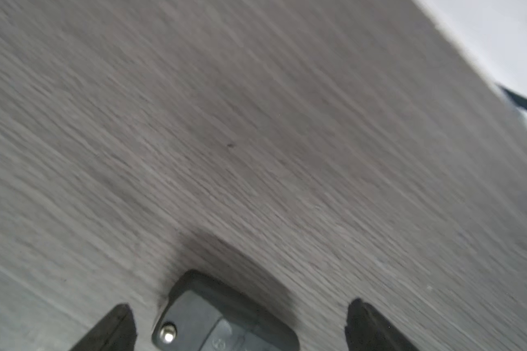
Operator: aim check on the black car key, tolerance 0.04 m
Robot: Yes.
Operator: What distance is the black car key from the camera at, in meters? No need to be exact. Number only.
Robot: 0.11
